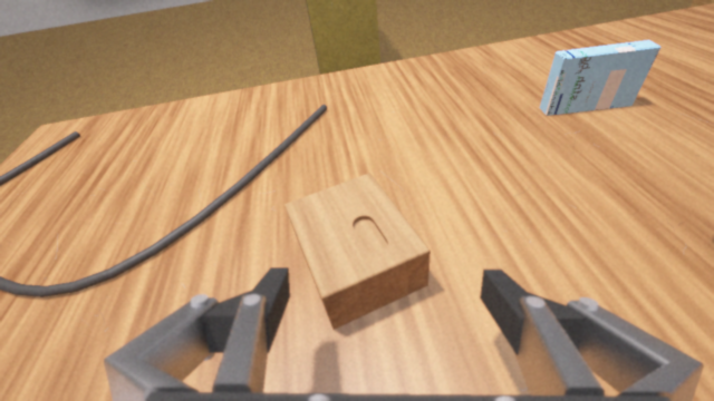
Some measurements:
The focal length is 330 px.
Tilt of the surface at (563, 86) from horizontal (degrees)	90
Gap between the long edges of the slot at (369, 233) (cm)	1.1
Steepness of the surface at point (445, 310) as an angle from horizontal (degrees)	0
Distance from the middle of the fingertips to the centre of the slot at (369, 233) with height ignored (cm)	3.4
